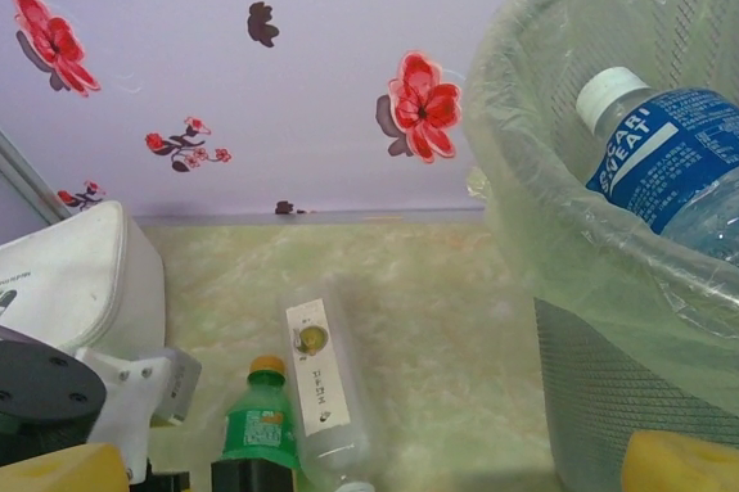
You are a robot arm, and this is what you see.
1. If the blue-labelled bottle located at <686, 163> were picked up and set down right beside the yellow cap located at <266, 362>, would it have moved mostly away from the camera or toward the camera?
Away from the camera
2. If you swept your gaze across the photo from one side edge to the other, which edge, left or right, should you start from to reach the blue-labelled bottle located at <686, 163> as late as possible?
Left
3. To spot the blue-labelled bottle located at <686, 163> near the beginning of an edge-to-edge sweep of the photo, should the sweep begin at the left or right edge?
Right
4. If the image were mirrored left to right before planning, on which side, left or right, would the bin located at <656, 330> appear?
Left
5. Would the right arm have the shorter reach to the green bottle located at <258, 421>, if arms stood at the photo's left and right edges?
No
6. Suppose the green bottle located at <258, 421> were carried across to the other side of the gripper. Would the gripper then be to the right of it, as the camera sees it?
No
